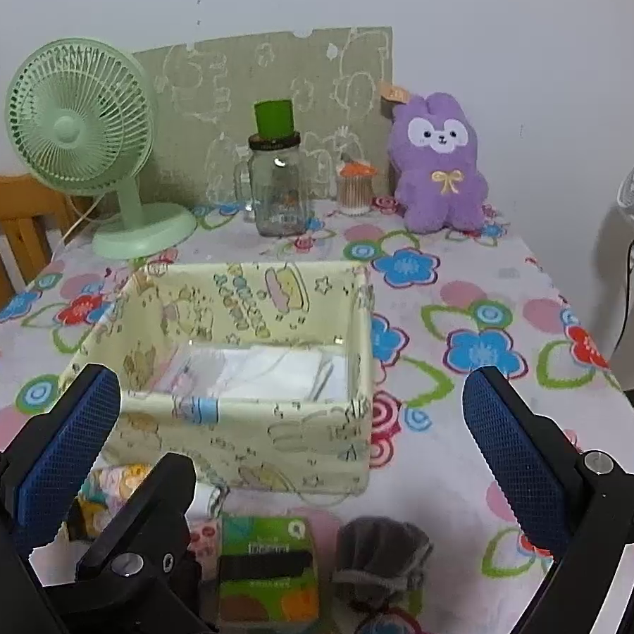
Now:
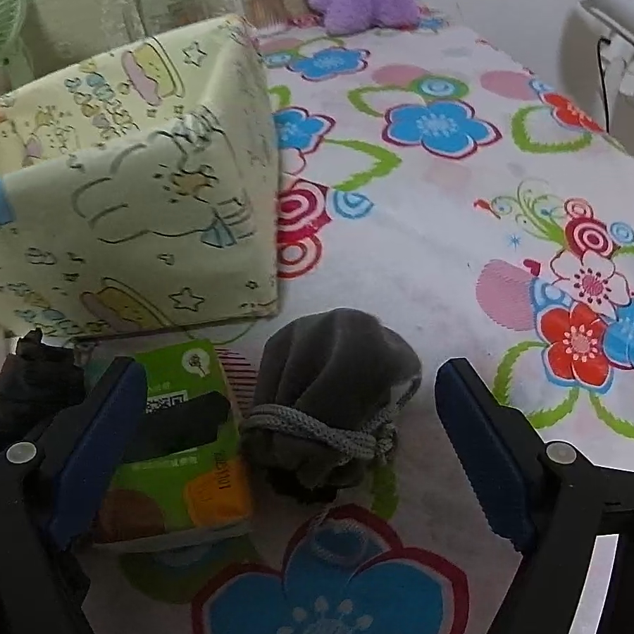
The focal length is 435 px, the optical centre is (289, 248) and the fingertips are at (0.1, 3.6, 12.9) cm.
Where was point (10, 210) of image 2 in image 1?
[217, 420]
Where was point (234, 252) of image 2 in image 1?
[353, 464]
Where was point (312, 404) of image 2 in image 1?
[373, 568]
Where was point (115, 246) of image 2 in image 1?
[283, 452]
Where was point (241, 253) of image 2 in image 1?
[357, 464]
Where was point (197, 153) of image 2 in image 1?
[355, 421]
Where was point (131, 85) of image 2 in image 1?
[268, 294]
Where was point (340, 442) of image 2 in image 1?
[388, 584]
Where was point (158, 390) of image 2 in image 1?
[269, 541]
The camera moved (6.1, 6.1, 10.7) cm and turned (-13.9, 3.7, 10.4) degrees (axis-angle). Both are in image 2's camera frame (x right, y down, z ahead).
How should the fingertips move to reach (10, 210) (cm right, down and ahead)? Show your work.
In image 1: (217, 420)
Lens distortion: too large to triangulate
Estimated depth ≈ 13.8 cm
Right of the camera ≈ -10.5 cm
Down from the camera ≈ -1.4 cm
Offset = (right, down, depth) - fingertips = (-10.5, -1.4, 13.8) - (0.1, 3.6, 12.9) = (-10.6, -5.0, 0.9) cm
If I closed now, would that point be between the fingertips? no
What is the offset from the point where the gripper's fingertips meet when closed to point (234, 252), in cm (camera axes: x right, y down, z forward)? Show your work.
In image 1: (353, 464)
Lens distortion: too large to triangulate
Estimated depth ≈ 16.2 cm
Right of the camera = (x - centre x) · depth / focal length = (234 - 289) · 16.2 / 435 = -2.0 cm
Down from the camera = (y - centre y) · depth / focal length = (252 - 248) · 16.2 / 435 = 0.1 cm
Offset = (right, down, depth) - fingertips = (-2.0, 0.1, 16.2) - (0.1, 3.6, 12.9) = (-2.1, -3.5, 3.3) cm
If I closed now, would that point be between the fingertips? no
